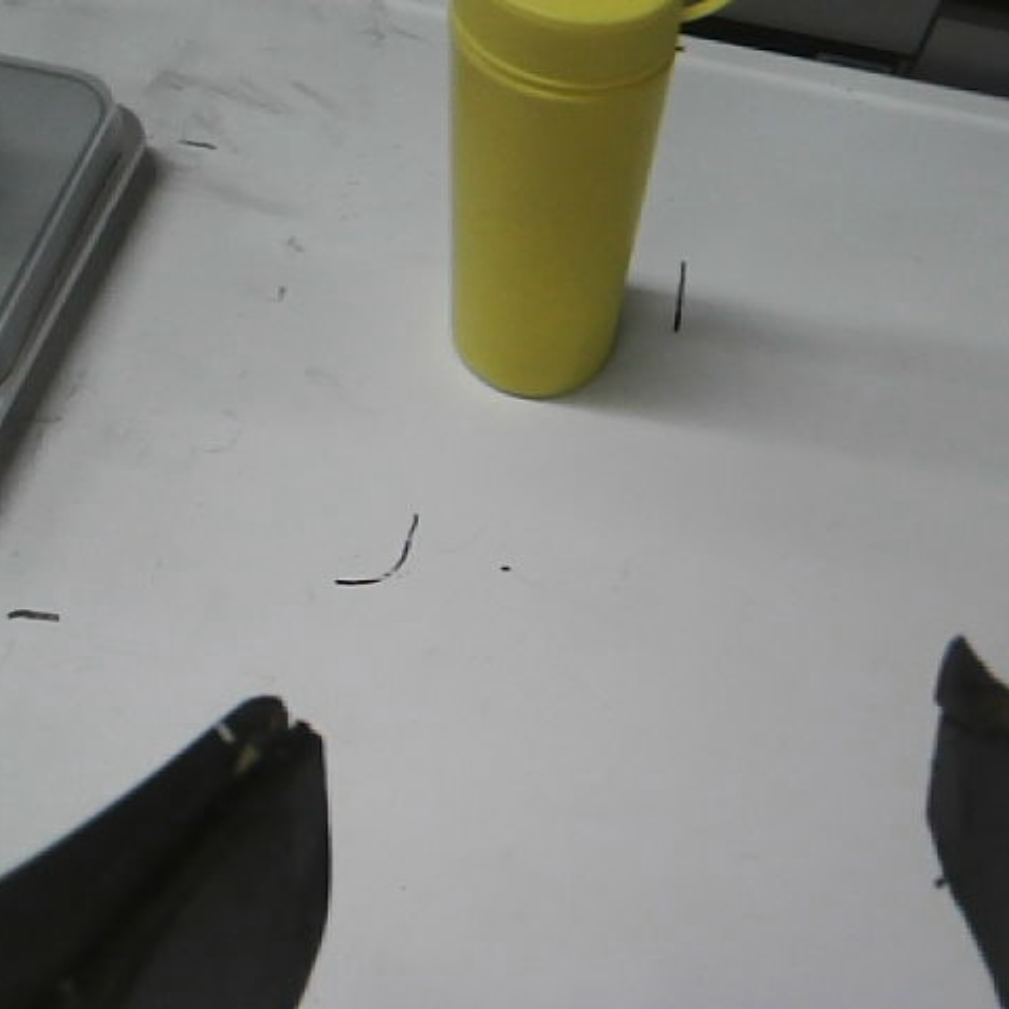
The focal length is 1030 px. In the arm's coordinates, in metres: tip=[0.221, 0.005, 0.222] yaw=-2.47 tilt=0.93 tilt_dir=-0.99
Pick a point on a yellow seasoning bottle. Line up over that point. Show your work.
Yellow seasoning bottle: at (558, 93)
Where the gripper would land: (542, 993)
Error right in the picture ≈ -0.007 m
Error up in the picture ≈ 0.195 m
Picture right, in the arm's axes = (cos(yaw), sin(yaw)) = (cos(-2.47), sin(-2.47)) = (-0.783, -0.622)
Picture up, in the arm's axes = (-sin(yaw), cos(yaw)) = (0.622, -0.783)
Move = error right × picture right + error up × picture up = -0.007 × (-0.783, -0.622) + 0.195 × (0.622, -0.783) = (0.127, -0.148) m
Goal = tip + move = (0.221, 0.005) + (0.127, -0.148) = (0.348, -0.143) m
Distance to move = √(0.127² + (-0.148)²) = 0.195 m
Already lined up (within 0.02 m)? 0.195 ≥ 0.02, so no
